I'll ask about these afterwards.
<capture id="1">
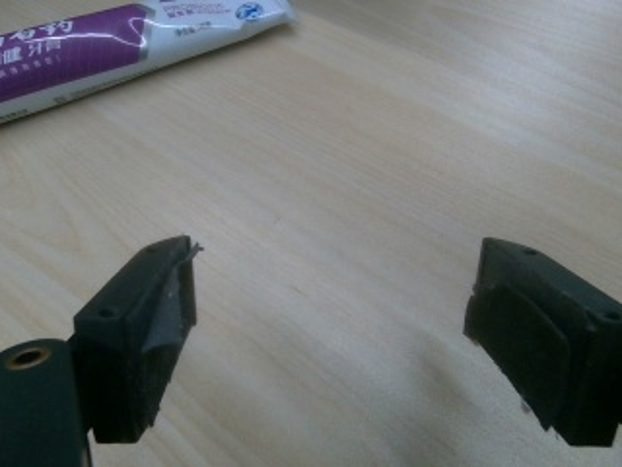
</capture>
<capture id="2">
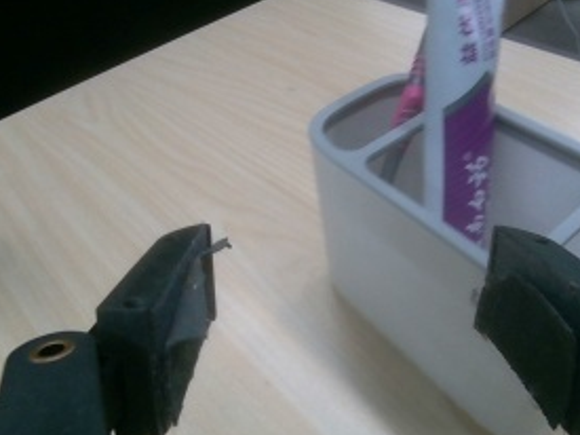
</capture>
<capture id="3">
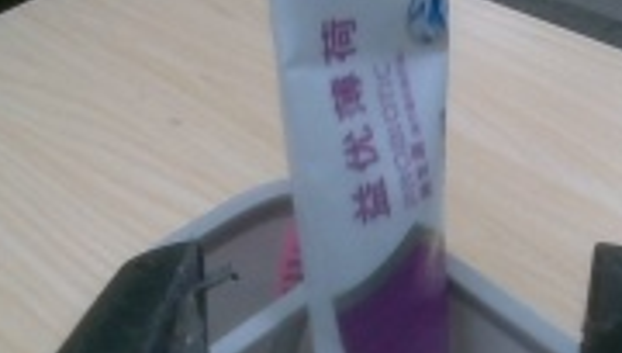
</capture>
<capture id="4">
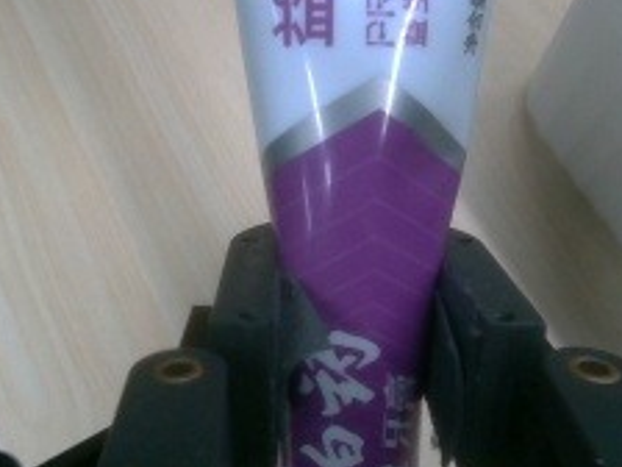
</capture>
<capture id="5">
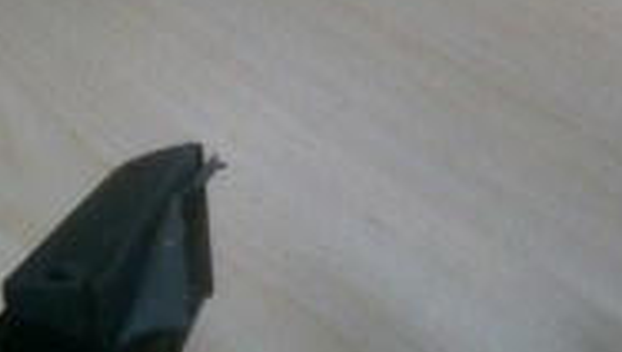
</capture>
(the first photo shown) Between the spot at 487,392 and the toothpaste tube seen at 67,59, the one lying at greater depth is the toothpaste tube seen at 67,59.
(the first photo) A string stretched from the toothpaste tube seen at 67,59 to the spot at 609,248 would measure 21.2cm.
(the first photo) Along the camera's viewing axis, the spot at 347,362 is 12.4cm out.
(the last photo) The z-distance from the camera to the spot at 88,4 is 17.6cm.
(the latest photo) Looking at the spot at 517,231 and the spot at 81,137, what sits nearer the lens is the spot at 517,231.
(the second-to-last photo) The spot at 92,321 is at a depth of 19.6cm.
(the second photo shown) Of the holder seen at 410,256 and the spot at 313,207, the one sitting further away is the spot at 313,207.
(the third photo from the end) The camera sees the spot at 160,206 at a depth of 36.2cm.
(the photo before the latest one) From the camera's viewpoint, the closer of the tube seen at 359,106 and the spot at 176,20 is the tube seen at 359,106.
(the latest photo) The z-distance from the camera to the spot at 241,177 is 14.8cm.
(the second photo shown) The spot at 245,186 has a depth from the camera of 35.2cm.
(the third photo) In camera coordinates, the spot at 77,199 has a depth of 37.0cm.
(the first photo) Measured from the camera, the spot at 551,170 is 15.9cm away.
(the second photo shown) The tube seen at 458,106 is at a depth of 18.2cm.
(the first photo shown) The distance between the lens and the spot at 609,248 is 14.2cm.
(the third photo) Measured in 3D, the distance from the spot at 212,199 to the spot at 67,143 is 9.6cm.
